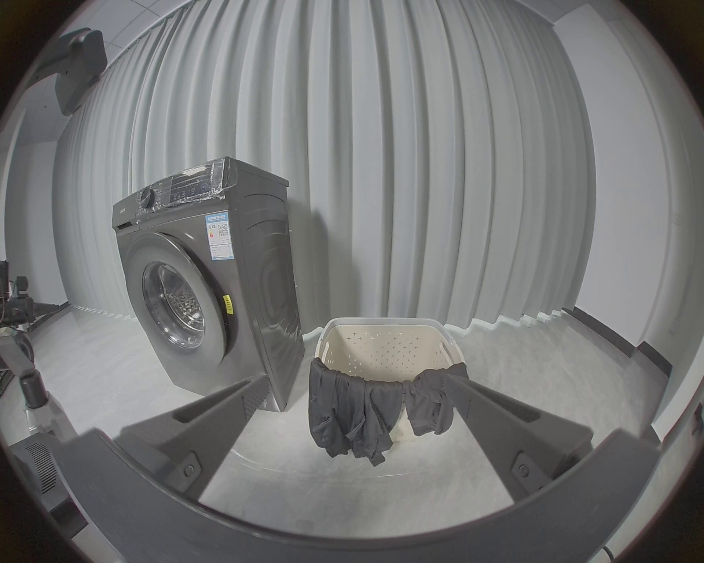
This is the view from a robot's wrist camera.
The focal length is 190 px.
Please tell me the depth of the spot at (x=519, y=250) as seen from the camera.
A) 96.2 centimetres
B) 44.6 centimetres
A) 96.2 centimetres
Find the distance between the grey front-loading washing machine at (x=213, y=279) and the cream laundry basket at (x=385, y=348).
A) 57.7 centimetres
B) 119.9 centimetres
A) 57.7 centimetres
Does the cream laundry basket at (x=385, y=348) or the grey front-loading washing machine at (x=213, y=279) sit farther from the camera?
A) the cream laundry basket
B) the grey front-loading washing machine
A) the cream laundry basket
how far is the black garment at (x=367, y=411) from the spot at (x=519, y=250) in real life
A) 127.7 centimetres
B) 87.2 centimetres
A) 127.7 centimetres
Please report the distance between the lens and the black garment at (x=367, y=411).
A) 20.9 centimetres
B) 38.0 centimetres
B) 38.0 centimetres
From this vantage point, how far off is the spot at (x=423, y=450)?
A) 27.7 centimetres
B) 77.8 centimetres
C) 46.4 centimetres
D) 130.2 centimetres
C) 46.4 centimetres
